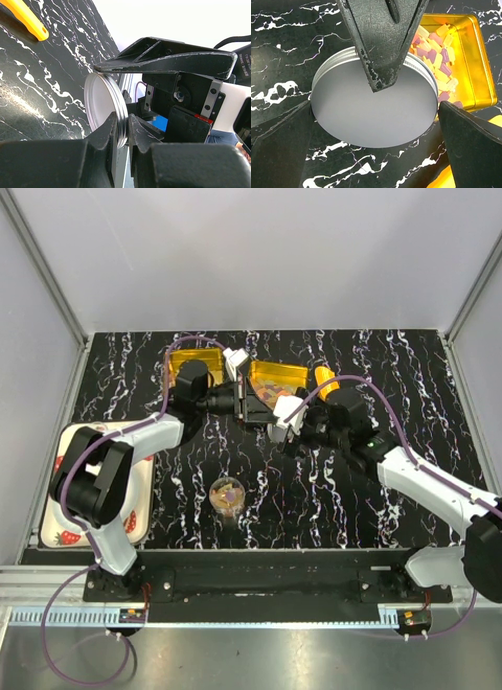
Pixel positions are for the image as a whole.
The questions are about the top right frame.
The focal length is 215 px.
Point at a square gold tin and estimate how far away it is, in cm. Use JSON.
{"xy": [477, 62], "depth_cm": 39.4}
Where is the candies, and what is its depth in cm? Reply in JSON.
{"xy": [436, 54], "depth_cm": 38.9}
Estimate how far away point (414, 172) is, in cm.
33.6
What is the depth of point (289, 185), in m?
0.102
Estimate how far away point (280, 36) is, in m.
0.294
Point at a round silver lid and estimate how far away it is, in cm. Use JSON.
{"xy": [365, 125], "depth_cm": 14.5}
